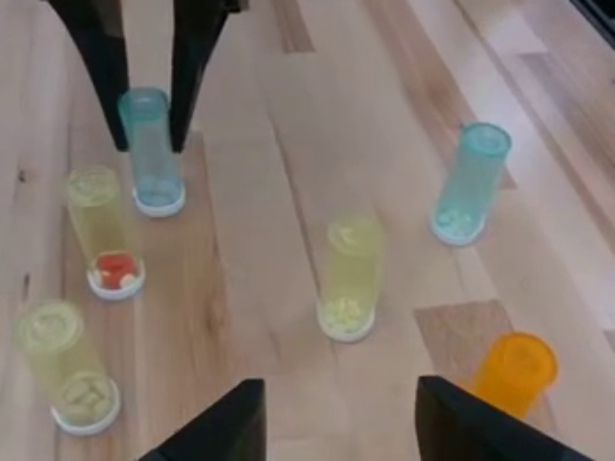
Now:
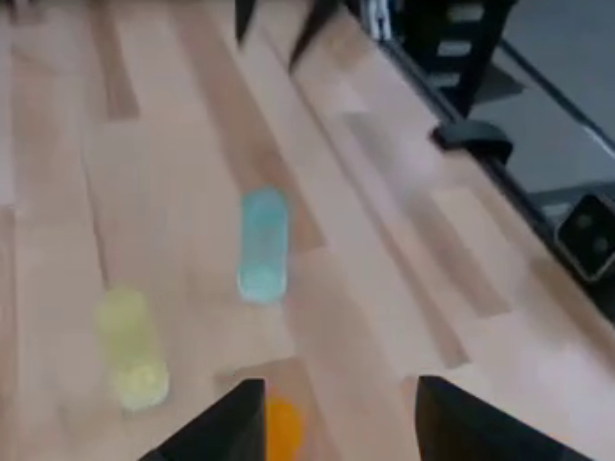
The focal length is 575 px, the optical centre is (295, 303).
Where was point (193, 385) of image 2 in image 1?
[396, 320]
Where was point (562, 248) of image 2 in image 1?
out of view
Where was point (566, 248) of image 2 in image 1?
out of view
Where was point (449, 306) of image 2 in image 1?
out of view
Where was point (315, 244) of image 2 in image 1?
[503, 186]
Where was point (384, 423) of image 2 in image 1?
[591, 374]
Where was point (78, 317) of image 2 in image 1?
[276, 245]
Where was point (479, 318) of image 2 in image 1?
out of view
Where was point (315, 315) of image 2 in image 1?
[510, 260]
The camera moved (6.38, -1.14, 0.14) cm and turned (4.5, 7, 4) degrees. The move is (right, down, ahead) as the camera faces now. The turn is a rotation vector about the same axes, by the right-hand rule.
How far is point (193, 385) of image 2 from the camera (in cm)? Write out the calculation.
Same point in image 1: (396, 320)
Lens distortion: small
Without the rotation = (396, 320) rotated by (-4.5, -7, -4) degrees = (328, 360)
Disparity in x = 328 - 193 = 135 px
Pixels from centre = 328 - 295 = 33 px
Depth = (focal length * move right - pixels from centre * move ahead) / disparity = (575 * 6.38 - 33 * 0.14) / 135 = (3668.5 - 4.62) / 135 = 3663.88 / 135 = 27.1 cm
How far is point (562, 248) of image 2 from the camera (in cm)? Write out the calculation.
Same point in image 1: out of view, so can't triangulate
Depth by eye ≈ 35.6 cm
